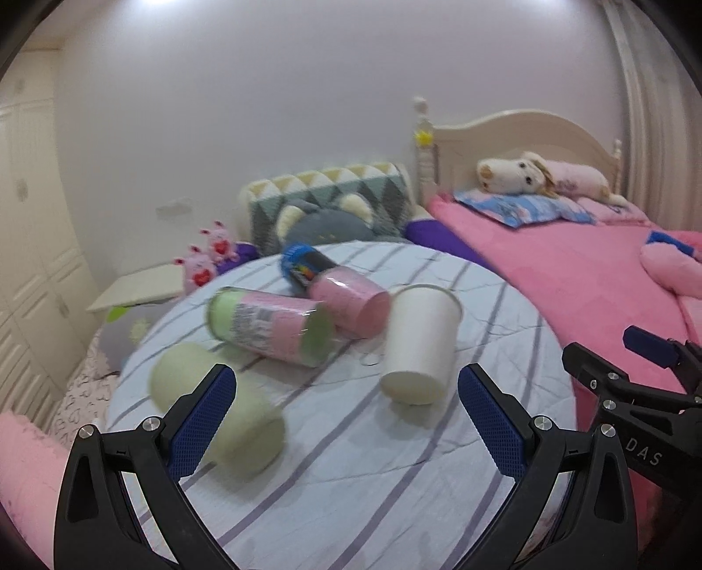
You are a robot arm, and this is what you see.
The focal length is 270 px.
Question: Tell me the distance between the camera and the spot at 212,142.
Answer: About 102.7 centimeters

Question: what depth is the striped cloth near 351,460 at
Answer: About 17.0 centimeters

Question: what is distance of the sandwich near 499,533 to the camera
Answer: Not in frame

